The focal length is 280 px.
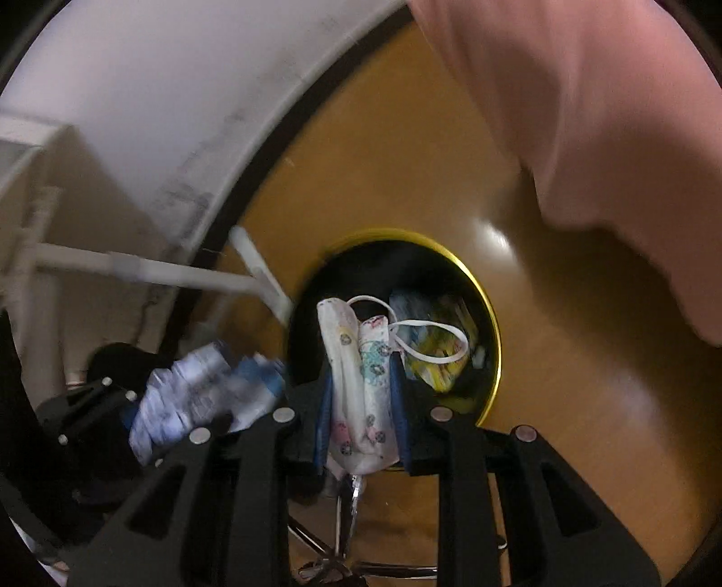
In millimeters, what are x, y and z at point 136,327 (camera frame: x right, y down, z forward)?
(-784, 97, 733)

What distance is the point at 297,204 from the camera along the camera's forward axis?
0.69m

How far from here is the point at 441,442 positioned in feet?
0.26

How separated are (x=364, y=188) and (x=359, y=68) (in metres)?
0.45

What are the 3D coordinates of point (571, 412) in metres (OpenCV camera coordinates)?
(0.370, 0.198, 0.353)

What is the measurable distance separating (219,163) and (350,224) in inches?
16.13

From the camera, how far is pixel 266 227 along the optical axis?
74.3 cm

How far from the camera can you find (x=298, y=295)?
31.1 centimetres

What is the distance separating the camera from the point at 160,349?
0.88 m

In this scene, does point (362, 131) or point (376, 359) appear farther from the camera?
point (362, 131)

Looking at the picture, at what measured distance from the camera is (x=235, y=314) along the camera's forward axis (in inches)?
30.27

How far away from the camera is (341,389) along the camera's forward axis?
4.52 inches

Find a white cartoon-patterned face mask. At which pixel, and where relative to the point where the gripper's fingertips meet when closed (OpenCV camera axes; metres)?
(361, 384), offset (-0.001, 0.000, -0.013)

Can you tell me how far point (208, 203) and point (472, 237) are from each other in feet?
2.28

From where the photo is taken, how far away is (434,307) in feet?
1.39

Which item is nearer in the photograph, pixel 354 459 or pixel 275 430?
pixel 275 430

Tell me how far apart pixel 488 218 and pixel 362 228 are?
0.27 m

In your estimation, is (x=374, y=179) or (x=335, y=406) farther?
(x=374, y=179)
